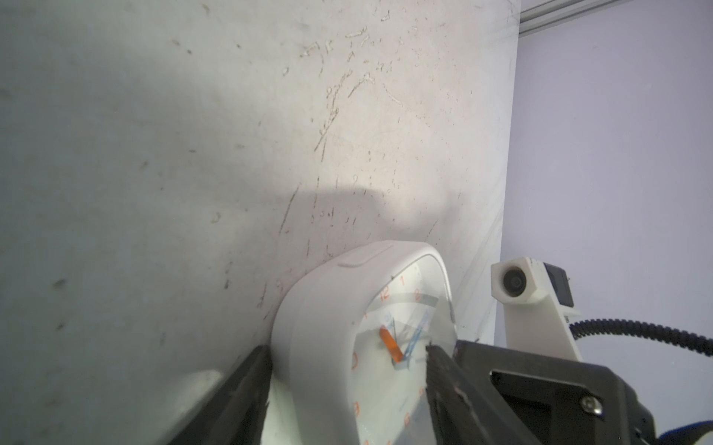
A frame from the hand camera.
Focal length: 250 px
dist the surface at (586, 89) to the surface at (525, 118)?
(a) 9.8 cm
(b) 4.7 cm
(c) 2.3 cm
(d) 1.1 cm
a
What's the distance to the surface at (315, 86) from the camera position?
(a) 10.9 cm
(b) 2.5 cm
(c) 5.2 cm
a
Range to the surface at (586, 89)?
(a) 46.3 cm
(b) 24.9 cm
a
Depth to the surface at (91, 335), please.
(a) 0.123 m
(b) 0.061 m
b
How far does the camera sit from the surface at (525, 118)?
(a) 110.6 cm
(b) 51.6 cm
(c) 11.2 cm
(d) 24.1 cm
b
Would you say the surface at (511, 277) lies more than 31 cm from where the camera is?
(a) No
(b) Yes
a
